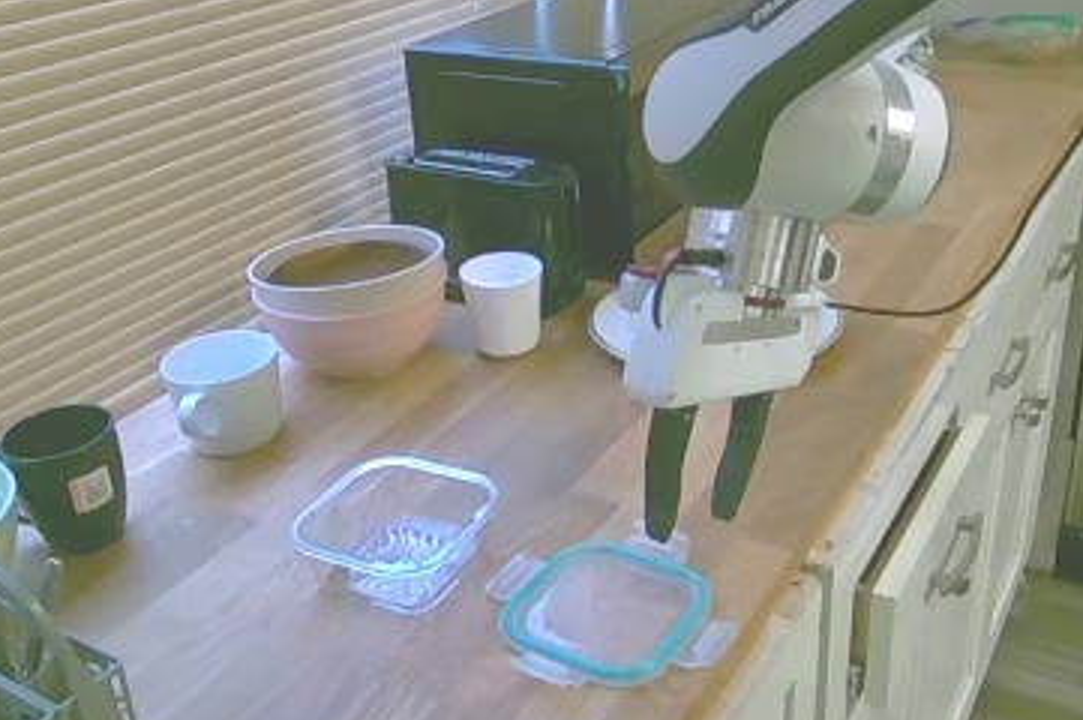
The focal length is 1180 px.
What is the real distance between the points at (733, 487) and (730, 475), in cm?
0.9
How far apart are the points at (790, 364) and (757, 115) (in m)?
0.285
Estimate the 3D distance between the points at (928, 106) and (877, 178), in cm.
5.1
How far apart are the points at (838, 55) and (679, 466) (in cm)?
30.7
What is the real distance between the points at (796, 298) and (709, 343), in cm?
9.7
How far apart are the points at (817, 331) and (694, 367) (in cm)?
16.0
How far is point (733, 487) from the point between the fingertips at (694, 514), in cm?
4.3
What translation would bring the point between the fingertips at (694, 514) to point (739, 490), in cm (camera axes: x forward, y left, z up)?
2.3, -3.5, 1.4
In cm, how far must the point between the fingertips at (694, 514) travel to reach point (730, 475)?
4.6
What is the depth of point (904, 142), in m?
0.651
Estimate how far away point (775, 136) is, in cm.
61.3
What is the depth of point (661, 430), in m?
0.769
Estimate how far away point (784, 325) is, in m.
0.825
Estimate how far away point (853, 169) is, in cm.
64.6
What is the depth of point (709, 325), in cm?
74.3
